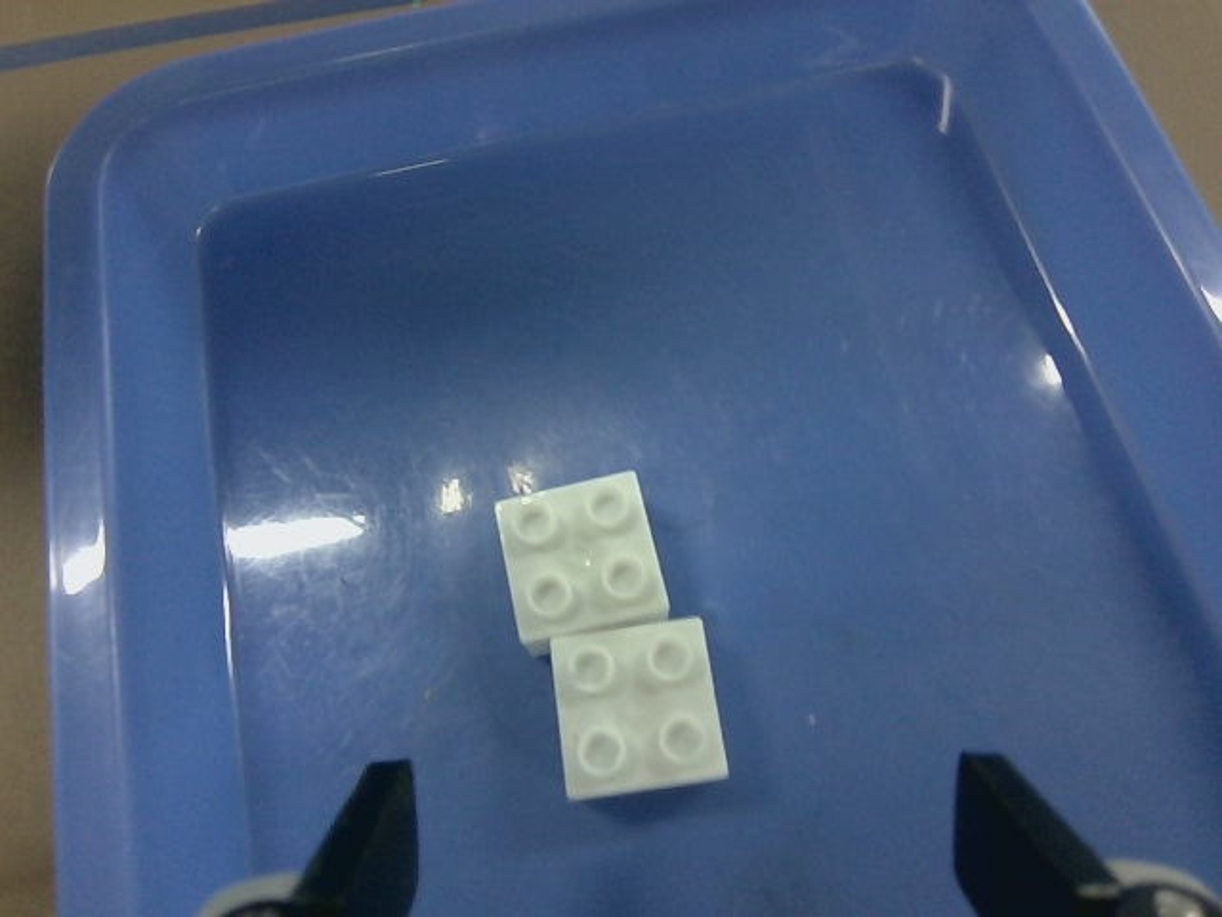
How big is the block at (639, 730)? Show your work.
Physical size ≈ 3.2 cm
Opposite edges: (625, 628), (648, 789)
Size in pixels = sqrt((648 - 625)^2 + (789 - 628)^2) = 163 px
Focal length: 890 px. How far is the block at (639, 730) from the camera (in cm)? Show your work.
Depth = focal length * physical size / size in pixels = 890 * 3.2 / 163 = 17.5 cm
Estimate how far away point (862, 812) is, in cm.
18.9
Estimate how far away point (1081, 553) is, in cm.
20.6
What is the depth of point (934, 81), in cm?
25.3
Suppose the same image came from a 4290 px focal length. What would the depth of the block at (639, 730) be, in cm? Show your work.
Depth = focal length * physical size / size in pixels = 4290 * 3.2 / 163 = 84.2 cm
